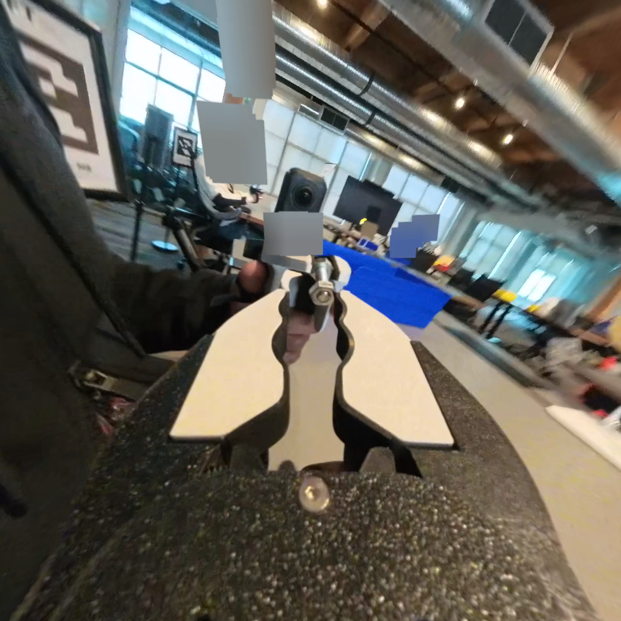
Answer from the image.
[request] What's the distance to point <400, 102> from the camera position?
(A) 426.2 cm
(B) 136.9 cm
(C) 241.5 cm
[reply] (A)
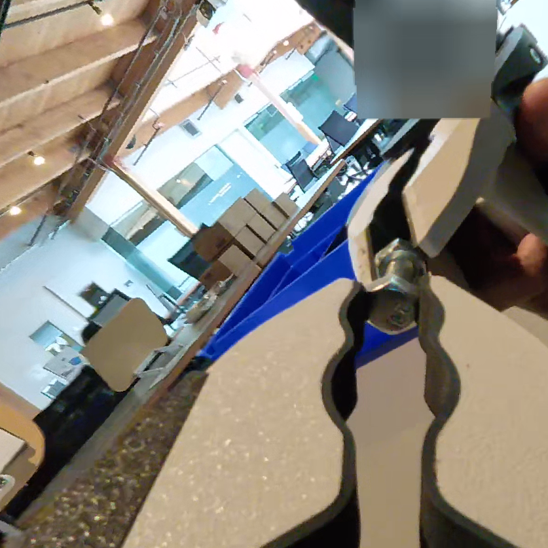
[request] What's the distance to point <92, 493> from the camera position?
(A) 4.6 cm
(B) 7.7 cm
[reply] (B)
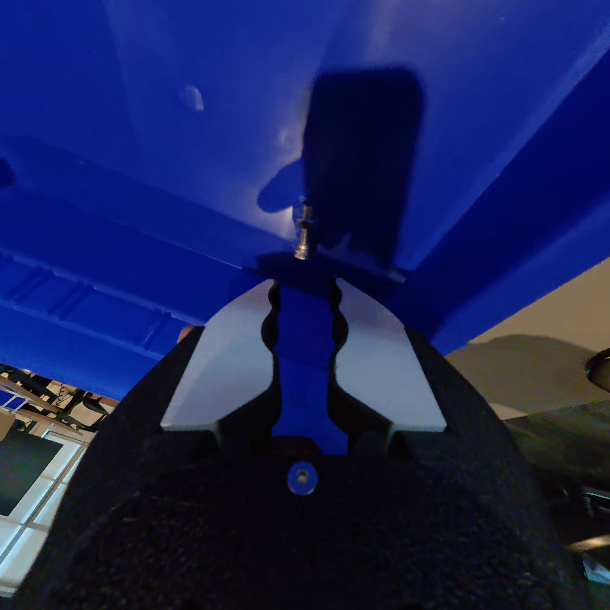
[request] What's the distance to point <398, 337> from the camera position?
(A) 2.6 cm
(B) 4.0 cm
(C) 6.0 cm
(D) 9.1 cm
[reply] (D)
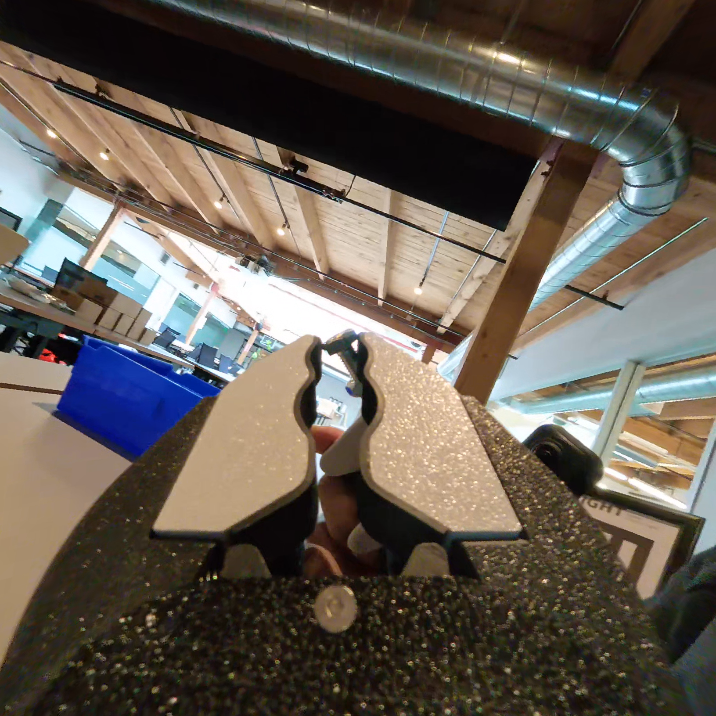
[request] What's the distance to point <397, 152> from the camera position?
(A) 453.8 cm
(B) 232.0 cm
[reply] (B)
